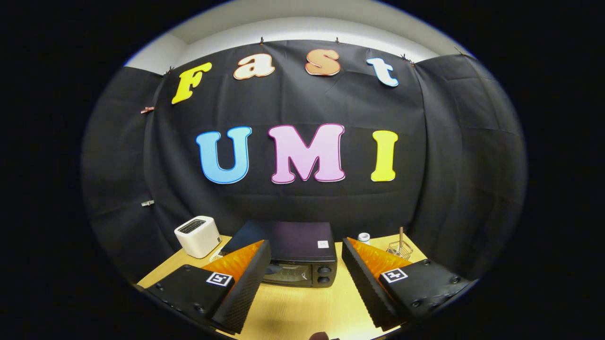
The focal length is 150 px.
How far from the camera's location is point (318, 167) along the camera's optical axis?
2.460 ft

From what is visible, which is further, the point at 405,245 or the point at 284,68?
the point at 284,68

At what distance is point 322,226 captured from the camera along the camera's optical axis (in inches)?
20.09

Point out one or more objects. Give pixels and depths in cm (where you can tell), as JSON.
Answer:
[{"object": "small white jar", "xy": [363, 237], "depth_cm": 43.8}, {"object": "wooden table", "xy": [302, 311]}, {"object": "wooden stick", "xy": [400, 245], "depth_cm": 46.0}, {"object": "black toaster oven", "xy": [302, 257], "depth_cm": 34.7}, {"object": "white boxy toaster", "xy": [197, 236], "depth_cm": 48.0}]

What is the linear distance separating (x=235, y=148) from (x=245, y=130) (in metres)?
0.111

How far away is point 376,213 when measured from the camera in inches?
32.21

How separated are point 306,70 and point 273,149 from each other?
535 millimetres

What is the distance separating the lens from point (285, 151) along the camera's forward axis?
0.727 m

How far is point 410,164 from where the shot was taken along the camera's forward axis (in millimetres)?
778

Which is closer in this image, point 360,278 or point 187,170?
point 360,278

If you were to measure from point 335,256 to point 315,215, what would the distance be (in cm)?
44.8

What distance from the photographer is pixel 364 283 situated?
2.88 inches

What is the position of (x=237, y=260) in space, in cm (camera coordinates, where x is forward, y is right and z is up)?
(9.8, -5.6, -7.8)

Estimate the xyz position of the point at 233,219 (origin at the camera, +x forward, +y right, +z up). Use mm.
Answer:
(777, -417, -280)

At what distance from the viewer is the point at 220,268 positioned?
7.9cm

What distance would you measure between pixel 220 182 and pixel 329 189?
0.575m

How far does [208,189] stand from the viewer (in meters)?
0.739
